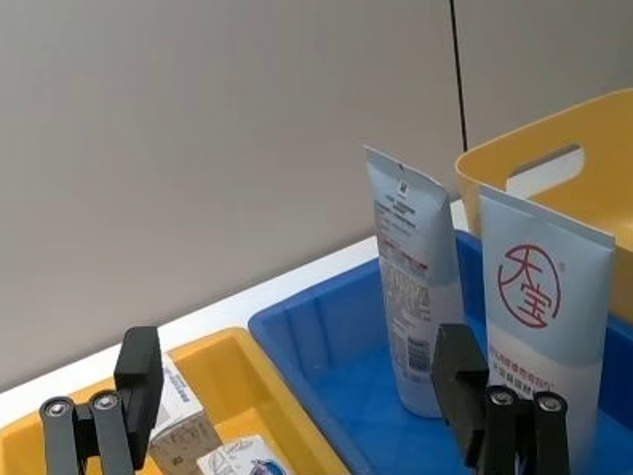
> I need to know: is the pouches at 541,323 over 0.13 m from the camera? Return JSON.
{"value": true}
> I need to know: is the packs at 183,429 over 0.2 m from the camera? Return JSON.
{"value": true}
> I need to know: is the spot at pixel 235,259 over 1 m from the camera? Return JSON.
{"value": false}
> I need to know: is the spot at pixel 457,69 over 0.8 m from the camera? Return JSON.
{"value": false}
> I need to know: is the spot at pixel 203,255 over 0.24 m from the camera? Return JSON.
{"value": true}
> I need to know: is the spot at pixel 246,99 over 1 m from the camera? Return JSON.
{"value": false}
